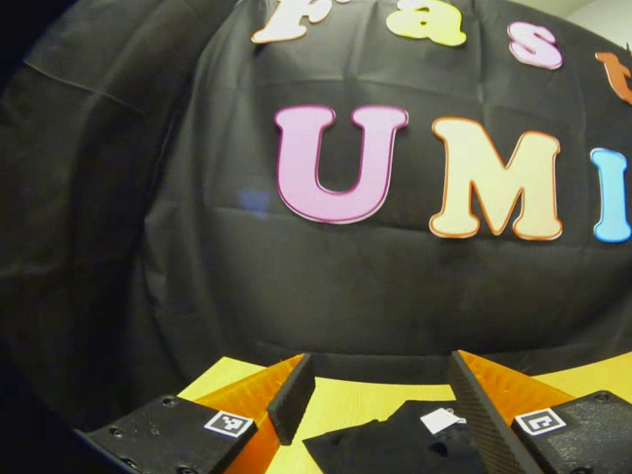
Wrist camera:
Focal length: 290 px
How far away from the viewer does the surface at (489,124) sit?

18.4 inches.

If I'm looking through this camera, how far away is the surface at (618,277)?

15.2 inches.

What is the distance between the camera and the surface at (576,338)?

17.2 inches.

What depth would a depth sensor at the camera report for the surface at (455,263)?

20.1 inches.

